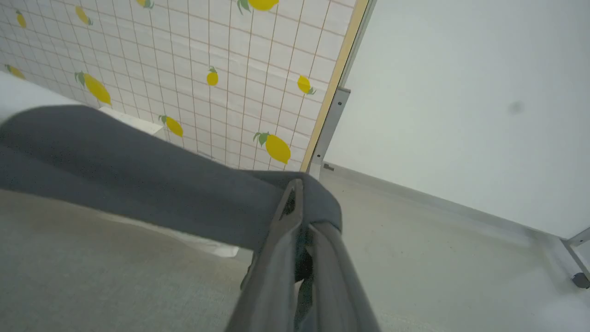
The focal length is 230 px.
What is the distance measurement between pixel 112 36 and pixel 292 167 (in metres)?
0.556

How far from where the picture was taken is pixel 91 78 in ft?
2.061

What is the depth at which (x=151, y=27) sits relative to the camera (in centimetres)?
49.9

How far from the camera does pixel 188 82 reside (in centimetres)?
56.7

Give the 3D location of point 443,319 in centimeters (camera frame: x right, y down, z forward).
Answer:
(40.7, 41.9, 59.8)

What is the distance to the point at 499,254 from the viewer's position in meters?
0.814

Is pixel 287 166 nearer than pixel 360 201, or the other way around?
pixel 287 166

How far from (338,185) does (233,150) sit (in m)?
0.422

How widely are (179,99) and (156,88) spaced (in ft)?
0.218

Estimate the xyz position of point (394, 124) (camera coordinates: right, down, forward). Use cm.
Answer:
(31.1, -12.7, 69.7)

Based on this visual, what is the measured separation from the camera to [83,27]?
1.751 ft

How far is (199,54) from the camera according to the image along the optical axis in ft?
1.692

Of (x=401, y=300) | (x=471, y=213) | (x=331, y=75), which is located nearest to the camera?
(x=331, y=75)

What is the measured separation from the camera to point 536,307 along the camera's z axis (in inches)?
26.94

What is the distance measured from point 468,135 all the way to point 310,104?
1.655 feet

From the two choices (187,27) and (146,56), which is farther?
(146,56)

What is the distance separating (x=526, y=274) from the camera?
77.3 cm
